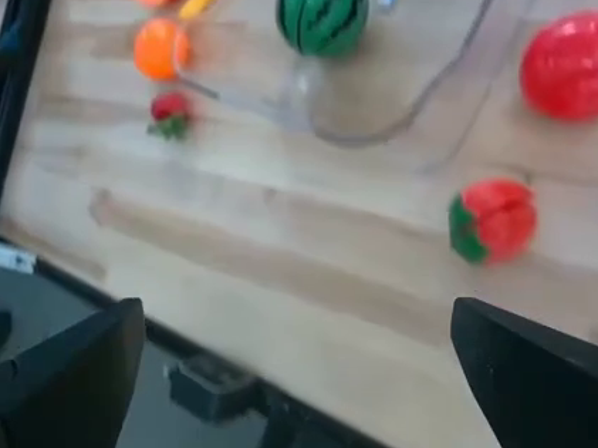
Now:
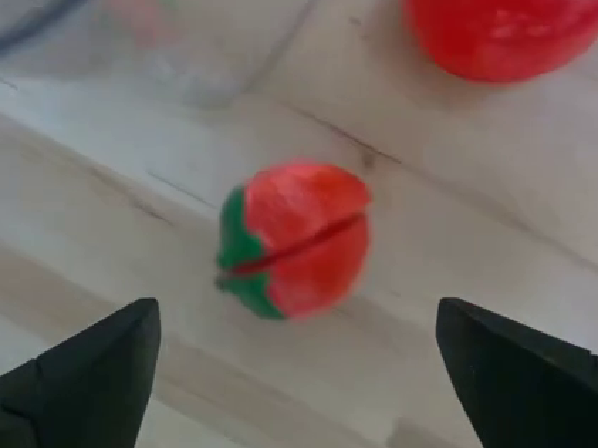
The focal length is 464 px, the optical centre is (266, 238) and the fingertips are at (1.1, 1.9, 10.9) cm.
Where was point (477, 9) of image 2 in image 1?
[563, 87]
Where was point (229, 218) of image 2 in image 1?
[454, 209]
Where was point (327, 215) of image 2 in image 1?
[504, 197]
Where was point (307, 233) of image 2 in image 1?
[495, 206]
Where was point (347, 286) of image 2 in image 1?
[526, 242]
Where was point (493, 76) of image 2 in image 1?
[586, 117]
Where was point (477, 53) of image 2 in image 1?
[570, 107]
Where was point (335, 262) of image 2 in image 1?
[514, 224]
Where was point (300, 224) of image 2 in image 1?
[490, 203]
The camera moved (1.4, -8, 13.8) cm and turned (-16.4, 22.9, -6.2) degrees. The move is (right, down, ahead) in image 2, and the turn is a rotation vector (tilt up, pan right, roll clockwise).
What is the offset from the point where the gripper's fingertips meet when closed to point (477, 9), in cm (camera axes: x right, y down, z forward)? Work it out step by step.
In image 1: (563, 87)
Lens distortion: small
With the camera's turn undone = (563, 87) rotated by (16.4, -22.9, 6.2) degrees = (385, -15)
Disparity in x = 385 - 477 = -92 px
Pixels from centre = 385 - 266 = 119 px
Depth = (focal length * move right - pixels from centre * move ahead) / disparity = (464 * 1.4 - 119 * 13.8) / (-92) = (649.6 - 1642.2) / (-92) = -992.6 / (-92) = 10.8 cm
Right of the camera = (x - centre x) * depth / focal length = (477 - 266) * 10.8 / 464 = 4.9 cm
Down from the camera = (y - centre y) * depth / focal length = (9 - 238) * 10.8 / 464 = -5.3 cm
Offset = (right, down, depth) - fingertips = (4.9, -5.3, 10.8) - (1.1, 1.9, 10.9) = (3.8, -7.2, -0.1) cm
If I closed now, would that point be between the fingertips? no
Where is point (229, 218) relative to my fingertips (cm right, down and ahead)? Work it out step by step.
In image 1: (454, 209)
Lens distortion: small
With the camera's turn undone = (454, 209) rotated by (16.4, -22.9, 6.2) degrees = (272, 86)
Disparity in y = 86 - 218 = -132 px
Pixels from centre = 86 - 238 = -152 px
Depth = (focal length * move down - pixels from centre * move ahead) / disparity = (464 * (-8) - (-152) * 13.8) / (-132) = (-3712 - (-2097.6)) / (-132) = -1614.4 / (-132) = 12.2 cm
Right of the camera = (x - centre x) * depth / focal length = (229 - 266) * 12.2 / 464 = -1.0 cm
Down from the camera = (y - centre y) * depth / focal length = (218 - 238) * 12.2 / 464 = -0.5 cm
Offset = (right, down, depth) - fingertips = (-1.0, -0.5, 12.2) - (1.1, 1.9, 10.9) = (-2.1, -2.4, 1.3) cm
If I closed now, would that point be between the fingertips? no
